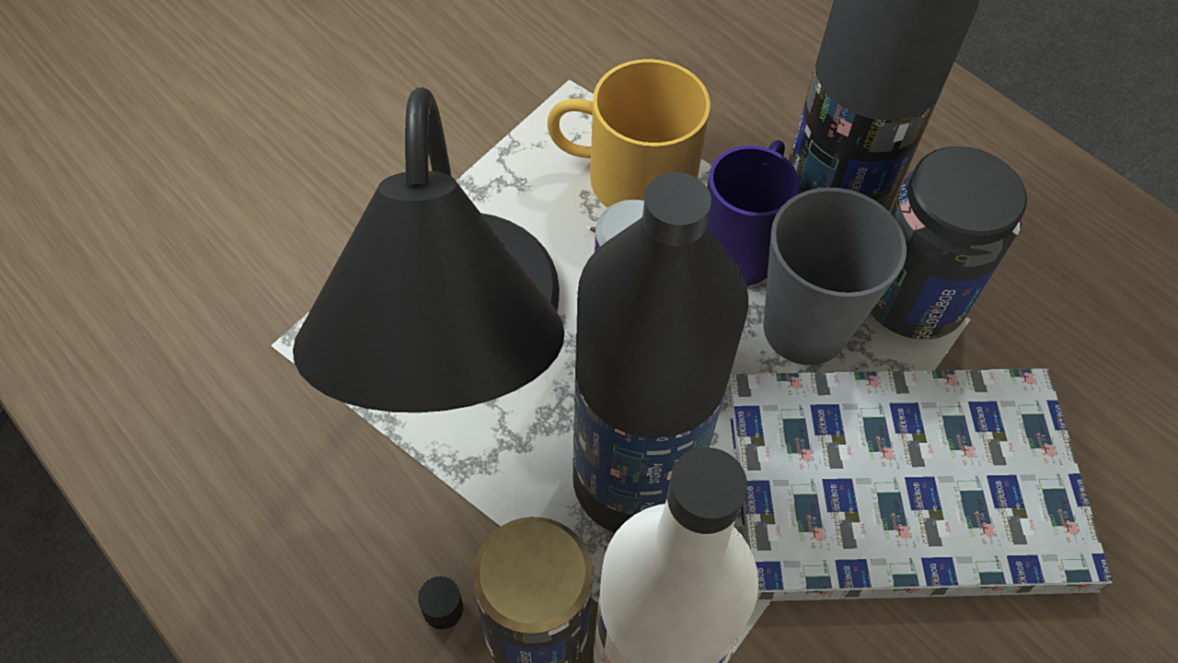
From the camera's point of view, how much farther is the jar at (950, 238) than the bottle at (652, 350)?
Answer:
approximately 18.7cm
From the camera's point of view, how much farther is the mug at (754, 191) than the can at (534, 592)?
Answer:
approximately 25.0cm
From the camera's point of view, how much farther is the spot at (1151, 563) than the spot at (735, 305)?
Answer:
approximately 19.3cm
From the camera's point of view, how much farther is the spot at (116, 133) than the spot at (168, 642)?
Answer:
approximately 22.0cm
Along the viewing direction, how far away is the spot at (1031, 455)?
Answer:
approximately 72.8cm
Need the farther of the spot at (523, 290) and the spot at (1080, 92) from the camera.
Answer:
the spot at (1080, 92)
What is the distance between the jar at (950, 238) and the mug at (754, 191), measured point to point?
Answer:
approximately 17.2cm
